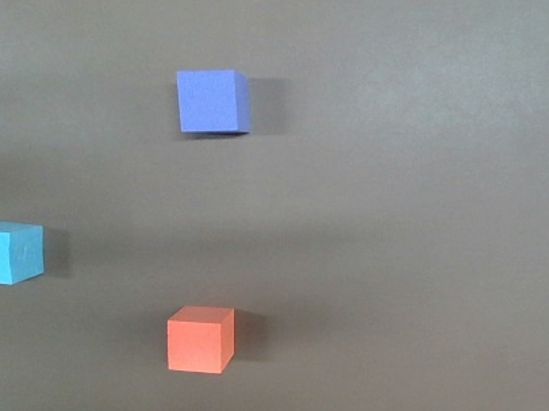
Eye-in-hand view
Operator: What width must the gripper clear to close on the orange block near (x=200, y=340)?
Robot: Around 7.6 cm
Operator: How far away from the viewer does the orange block near (x=200, y=340) sit?
Robot: Around 59.4 cm
Operator: How far is the blue block near (x=2, y=253) from me, looking through this camera?
Robot: Around 57.8 cm
Operator: What's the camera's distance to the purple block near (x=212, y=102)?
Robot: Around 52.8 cm
